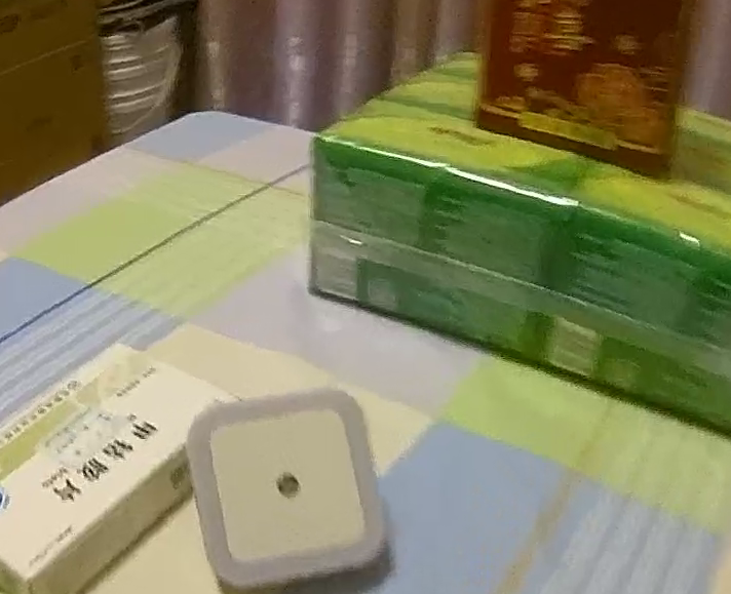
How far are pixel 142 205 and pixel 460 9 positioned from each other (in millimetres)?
977

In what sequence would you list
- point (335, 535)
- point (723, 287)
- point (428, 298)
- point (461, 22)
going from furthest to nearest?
point (461, 22) → point (428, 298) → point (723, 287) → point (335, 535)

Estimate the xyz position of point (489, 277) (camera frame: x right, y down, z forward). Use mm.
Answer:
(58, -10, 359)

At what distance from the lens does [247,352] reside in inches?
14.51

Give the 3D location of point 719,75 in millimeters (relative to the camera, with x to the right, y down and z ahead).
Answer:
(592, -393, 1163)

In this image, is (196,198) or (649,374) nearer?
(649,374)

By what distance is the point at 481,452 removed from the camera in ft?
1.048

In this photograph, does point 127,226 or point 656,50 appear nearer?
point 656,50

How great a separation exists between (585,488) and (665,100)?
186 millimetres

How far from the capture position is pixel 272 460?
0.248 metres

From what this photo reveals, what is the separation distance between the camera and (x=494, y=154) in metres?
0.366

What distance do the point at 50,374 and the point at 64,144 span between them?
987 millimetres

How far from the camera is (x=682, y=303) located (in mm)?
319

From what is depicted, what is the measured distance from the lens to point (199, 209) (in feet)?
1.631

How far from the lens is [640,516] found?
0.963ft

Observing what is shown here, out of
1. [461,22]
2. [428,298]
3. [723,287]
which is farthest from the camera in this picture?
[461,22]

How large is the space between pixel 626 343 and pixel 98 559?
0.245m

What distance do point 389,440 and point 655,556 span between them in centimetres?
12.2

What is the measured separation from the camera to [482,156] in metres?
0.362

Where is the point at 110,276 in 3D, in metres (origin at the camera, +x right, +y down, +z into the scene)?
(-0.145, -0.015, 0.422)

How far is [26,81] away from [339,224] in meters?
0.909

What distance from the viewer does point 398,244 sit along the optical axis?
374 mm

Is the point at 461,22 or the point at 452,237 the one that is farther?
the point at 461,22
